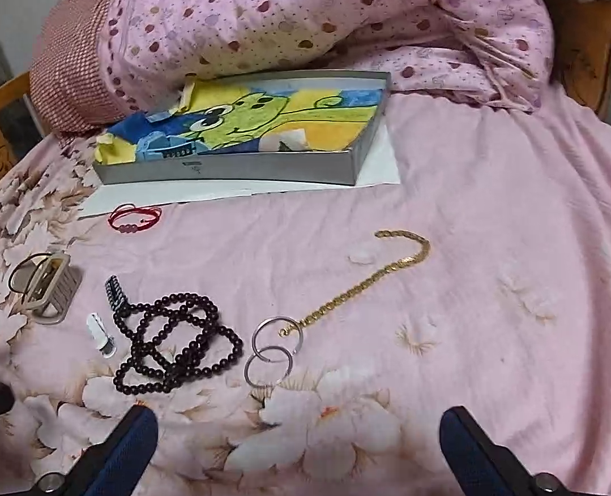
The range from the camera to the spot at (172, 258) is 27 cm.
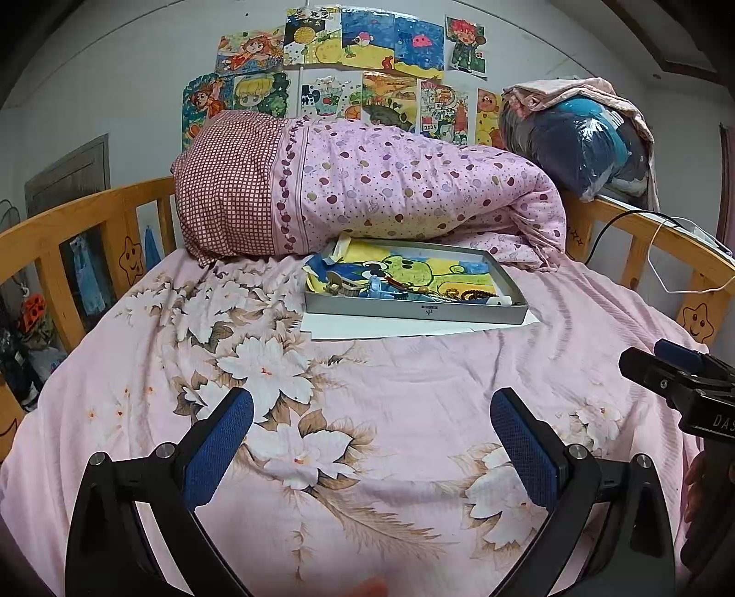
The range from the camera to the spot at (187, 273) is 49 cm.
